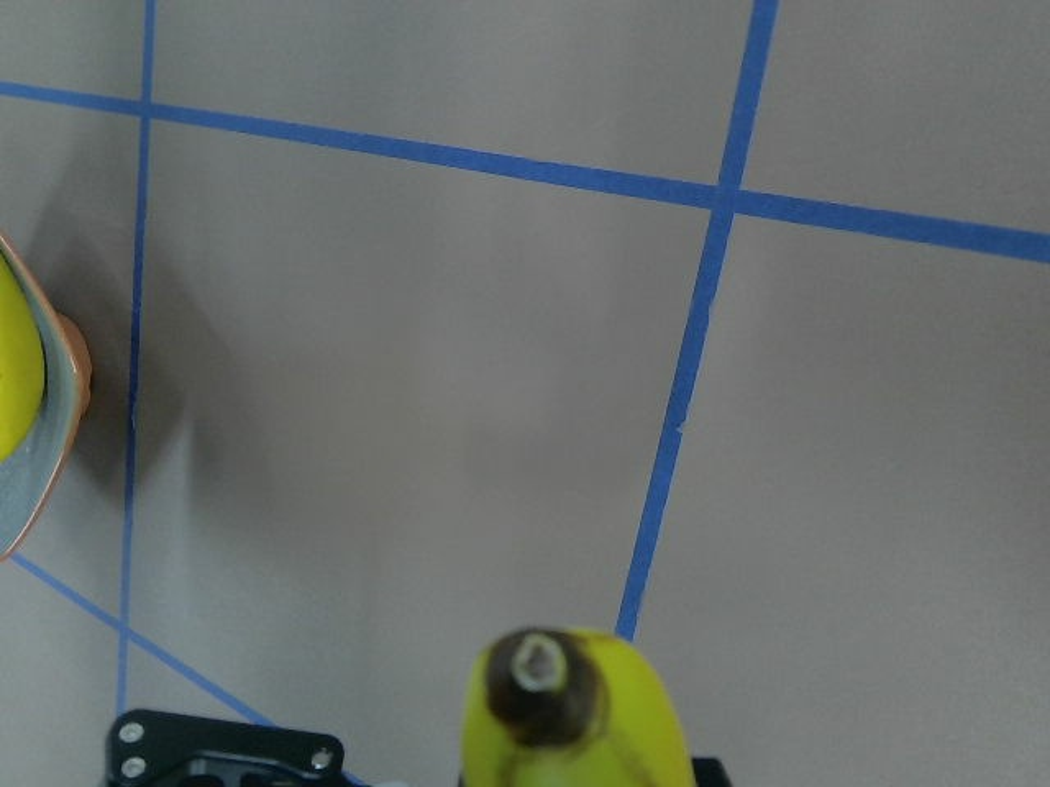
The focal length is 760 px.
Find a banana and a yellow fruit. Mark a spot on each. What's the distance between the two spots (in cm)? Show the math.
Banana: pixel (570, 709), depth ≈ 12.8 cm
Yellow fruit: pixel (20, 336), depth ≈ 52.6 cm
Difference across the image ≈ 37.1 cm
Depth difference = 52.6 - 12.8 = 39.8 cm
Distance = √(difference across the image² + depth difference²) = √(37.1² + 39.8²) = 54.4 cm
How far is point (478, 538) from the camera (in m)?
0.418
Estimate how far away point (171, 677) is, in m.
0.587
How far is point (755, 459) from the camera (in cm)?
33.5
